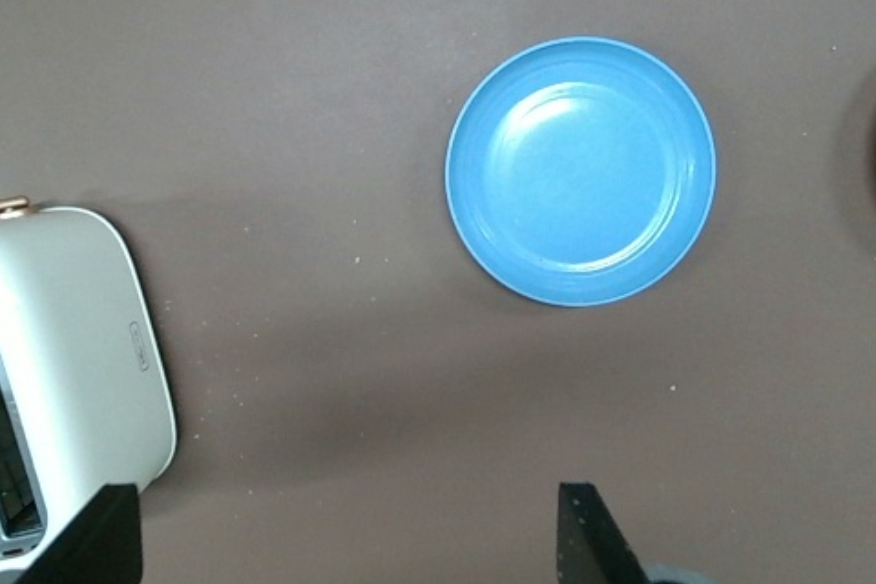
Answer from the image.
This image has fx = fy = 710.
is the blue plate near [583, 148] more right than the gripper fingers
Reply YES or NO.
YES
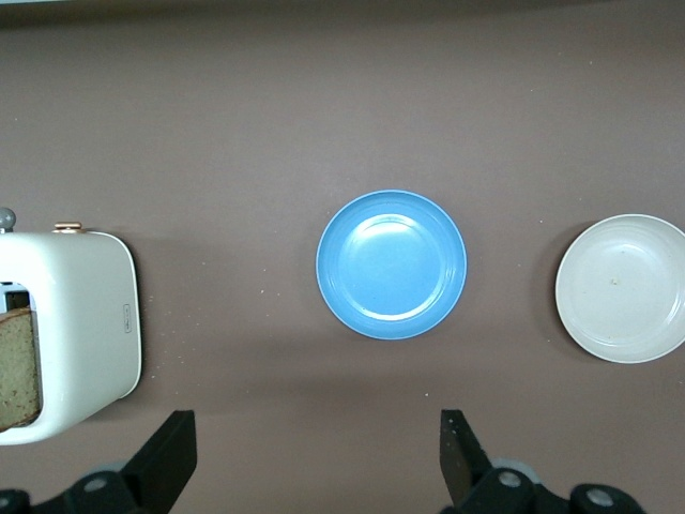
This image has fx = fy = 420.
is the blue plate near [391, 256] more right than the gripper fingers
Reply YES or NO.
YES
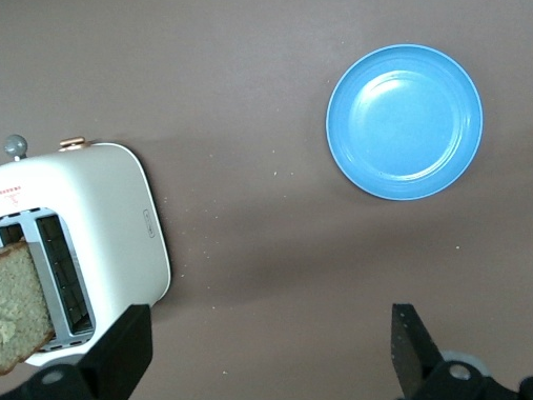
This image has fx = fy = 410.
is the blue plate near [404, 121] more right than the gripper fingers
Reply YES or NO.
YES
